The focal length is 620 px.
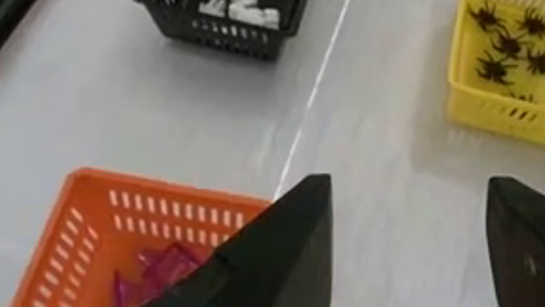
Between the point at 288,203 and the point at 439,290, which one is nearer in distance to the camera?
the point at 288,203

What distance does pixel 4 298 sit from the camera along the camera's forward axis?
0.375 metres

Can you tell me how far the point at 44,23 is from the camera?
466mm

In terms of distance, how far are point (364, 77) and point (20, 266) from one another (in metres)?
0.252

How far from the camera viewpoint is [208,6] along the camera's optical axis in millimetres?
463

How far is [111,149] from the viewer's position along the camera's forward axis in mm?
419

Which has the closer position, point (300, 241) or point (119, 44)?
point (300, 241)

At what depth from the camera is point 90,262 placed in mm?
375

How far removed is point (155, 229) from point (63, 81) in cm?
13.7

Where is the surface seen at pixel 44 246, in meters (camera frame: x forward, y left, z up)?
(0.327, 0.111, -0.045)

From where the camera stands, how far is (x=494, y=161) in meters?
0.419

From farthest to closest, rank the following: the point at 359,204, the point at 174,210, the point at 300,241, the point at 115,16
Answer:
1. the point at 115,16
2. the point at 359,204
3. the point at 174,210
4. the point at 300,241

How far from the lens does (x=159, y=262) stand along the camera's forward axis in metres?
0.377

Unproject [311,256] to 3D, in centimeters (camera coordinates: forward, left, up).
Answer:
(8.1, -0.5, -1.3)

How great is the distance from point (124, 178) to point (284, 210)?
0.268 metres

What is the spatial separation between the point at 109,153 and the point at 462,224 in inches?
9.19

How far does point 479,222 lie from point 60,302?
0.253m

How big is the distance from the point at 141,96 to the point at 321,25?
0.143 metres

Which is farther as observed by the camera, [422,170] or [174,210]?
[422,170]

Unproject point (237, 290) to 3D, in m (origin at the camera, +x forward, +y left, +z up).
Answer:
(0.069, 0.003, -0.015)

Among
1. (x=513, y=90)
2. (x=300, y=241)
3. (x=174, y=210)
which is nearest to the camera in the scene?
(x=300, y=241)

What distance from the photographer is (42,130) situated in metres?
0.425

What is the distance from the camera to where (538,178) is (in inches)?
16.29
